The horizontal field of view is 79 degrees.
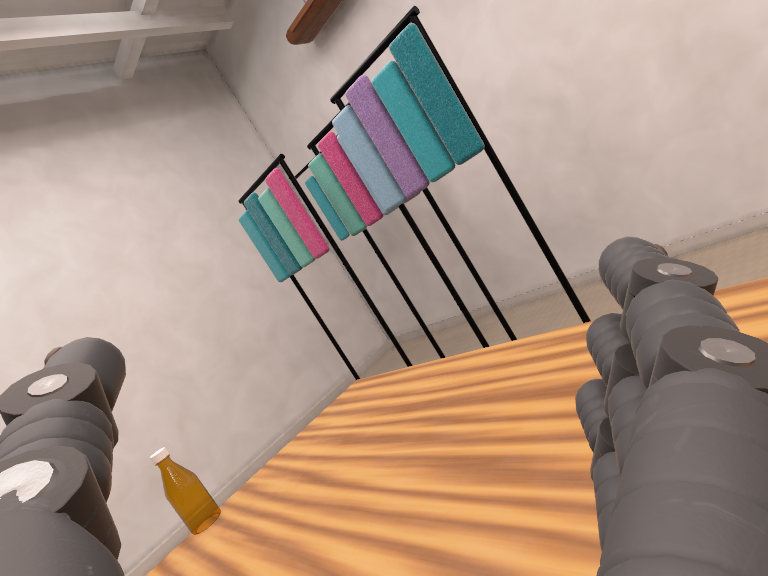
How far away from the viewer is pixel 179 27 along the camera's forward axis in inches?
157.35

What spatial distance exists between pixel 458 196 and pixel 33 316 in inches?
139.15

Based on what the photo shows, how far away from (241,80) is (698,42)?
4245 millimetres

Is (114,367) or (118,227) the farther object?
(118,227)

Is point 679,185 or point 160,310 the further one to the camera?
point 160,310

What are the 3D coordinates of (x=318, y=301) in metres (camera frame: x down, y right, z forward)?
(0.150, -0.730, 5.186)

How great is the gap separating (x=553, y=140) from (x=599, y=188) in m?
0.49

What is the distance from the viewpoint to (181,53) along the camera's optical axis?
5.02 meters

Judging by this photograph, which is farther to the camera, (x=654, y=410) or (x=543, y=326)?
(x=543, y=326)

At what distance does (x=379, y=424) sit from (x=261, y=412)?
3.80 metres

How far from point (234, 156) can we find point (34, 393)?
17.677 ft

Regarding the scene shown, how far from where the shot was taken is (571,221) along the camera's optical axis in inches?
142.98

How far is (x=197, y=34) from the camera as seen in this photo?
4898 mm

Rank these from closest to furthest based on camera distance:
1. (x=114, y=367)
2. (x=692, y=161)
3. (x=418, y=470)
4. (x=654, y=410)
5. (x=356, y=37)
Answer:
(x=654, y=410) < (x=114, y=367) < (x=418, y=470) < (x=692, y=161) < (x=356, y=37)

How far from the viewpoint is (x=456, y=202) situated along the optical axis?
4179mm

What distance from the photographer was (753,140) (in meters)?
2.75

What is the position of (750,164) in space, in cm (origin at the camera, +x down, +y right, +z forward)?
(-74.7, 221.6, 281.5)

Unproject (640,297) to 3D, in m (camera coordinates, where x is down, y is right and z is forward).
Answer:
(0.002, 0.053, 0.096)

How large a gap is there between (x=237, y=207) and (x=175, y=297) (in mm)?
1199

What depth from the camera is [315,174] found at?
297.8 centimetres

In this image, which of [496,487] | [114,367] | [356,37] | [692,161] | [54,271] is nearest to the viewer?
[114,367]

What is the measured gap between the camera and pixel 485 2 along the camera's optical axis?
3283mm

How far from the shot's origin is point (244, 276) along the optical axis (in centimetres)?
471.9
